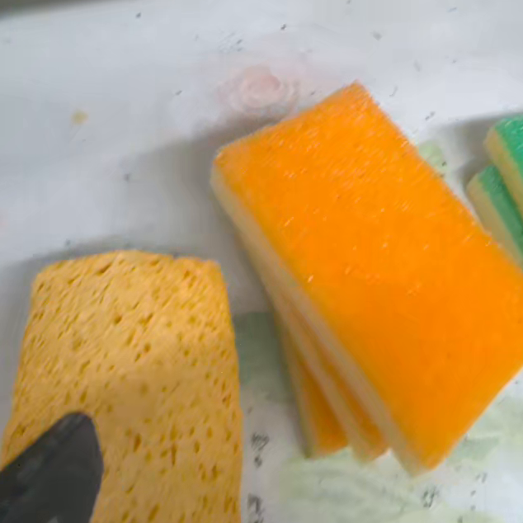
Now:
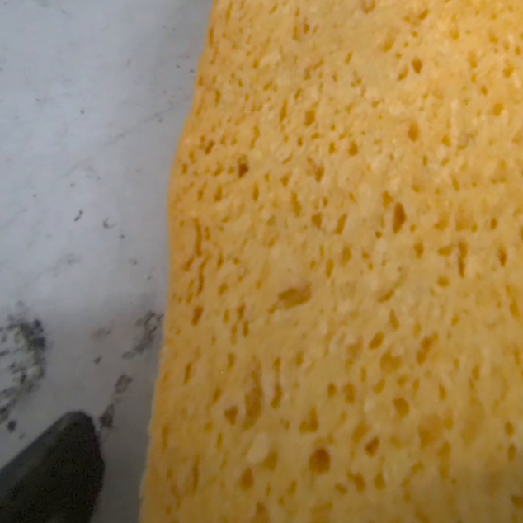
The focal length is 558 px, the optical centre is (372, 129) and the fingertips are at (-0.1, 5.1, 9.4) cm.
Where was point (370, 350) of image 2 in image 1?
[121, 522]
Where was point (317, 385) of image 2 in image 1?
out of view
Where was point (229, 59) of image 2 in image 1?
[33, 373]
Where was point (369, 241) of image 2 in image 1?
[119, 460]
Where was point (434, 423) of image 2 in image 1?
out of view
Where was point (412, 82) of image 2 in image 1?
[143, 359]
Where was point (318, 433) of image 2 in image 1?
out of view
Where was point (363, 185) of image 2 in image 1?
[115, 428]
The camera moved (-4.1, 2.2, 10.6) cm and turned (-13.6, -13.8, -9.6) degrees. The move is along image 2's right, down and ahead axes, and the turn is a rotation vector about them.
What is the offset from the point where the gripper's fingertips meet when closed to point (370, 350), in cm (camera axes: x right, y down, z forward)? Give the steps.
Same point in image 1: (121, 522)
Lens distortion: small
With the camera's turn undone = (121, 522) rotated by (13.6, 13.8, 9.6) degrees = (248, 302)
Parallax in x = 248 - 370 = -122 px
Pixels from centre = 248 - 372 = -124 px
Depth = (focal length · move right - pixels from centre · move ahead) / parallax = (558 · (-4.1) - (-124) · 10.6) / (-122) = (-2287.8 - (-1314.4)) / (-122) = -973.4 / (-122) = 8.0 cm
Right of the camera ≈ 0.0 cm
Down from the camera ≈ 3.0 cm
Offset = (right, down, depth) - fingertips = (0.0, 3.0, 8.0) - (-0.1, 5.1, 9.4) = (0.1, -2.1, -1.4) cm
Would the fingertips close on that exact spot? no
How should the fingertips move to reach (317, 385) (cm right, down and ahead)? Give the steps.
Same point in image 1: out of view, so can't triangulate
Depth by eye ≈ 7.7 cm
Right of the camera ≈ -0.8 cm
Down from the camera ≈ 3.3 cm
Offset = (right, down, depth) - fingertips = (-0.8, 3.3, 7.7) - (-0.1, 5.1, 9.4) = (-0.7, -1.8, -1.7) cm
Would the fingertips close on that exact spot? no
